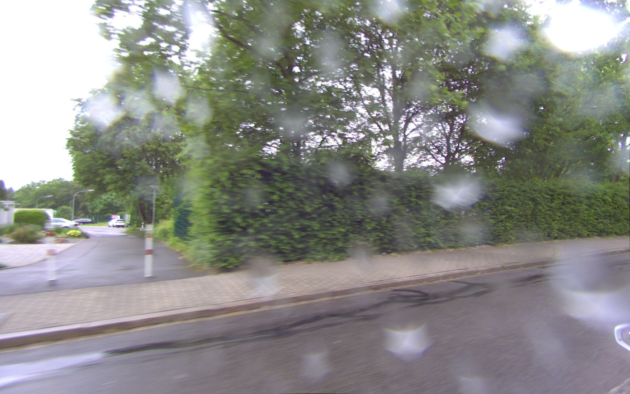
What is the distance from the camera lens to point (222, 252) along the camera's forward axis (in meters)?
6.72

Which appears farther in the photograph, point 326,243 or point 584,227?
point 584,227

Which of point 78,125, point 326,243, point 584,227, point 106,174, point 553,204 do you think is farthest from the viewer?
point 78,125

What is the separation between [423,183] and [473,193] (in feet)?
8.60

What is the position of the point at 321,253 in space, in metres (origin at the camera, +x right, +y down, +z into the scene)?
(0.10, 1.25, 7.78)

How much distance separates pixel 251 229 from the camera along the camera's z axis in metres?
7.04

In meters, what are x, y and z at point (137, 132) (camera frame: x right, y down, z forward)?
(-12.72, -4.54, 22.87)

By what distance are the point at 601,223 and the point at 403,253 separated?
1301 cm

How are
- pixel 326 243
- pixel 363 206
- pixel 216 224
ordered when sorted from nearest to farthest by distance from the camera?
pixel 216 224 → pixel 326 243 → pixel 363 206

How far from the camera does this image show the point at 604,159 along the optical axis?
22.8m

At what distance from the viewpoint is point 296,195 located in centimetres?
773

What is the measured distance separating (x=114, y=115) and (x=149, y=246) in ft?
73.0

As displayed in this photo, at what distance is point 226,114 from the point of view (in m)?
7.34

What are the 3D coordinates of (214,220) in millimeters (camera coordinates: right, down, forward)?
(-2237, 441, 7023)

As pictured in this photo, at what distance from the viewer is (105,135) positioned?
919 inches

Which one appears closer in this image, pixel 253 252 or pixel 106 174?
pixel 253 252

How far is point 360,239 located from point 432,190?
9.93 feet

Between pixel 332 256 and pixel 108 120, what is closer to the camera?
pixel 332 256

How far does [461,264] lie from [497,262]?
1022 millimetres

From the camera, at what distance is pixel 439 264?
7.55m

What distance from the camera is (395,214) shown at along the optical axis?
357 inches

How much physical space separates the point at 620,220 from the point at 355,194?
54.5ft

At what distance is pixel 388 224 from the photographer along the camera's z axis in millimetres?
8987
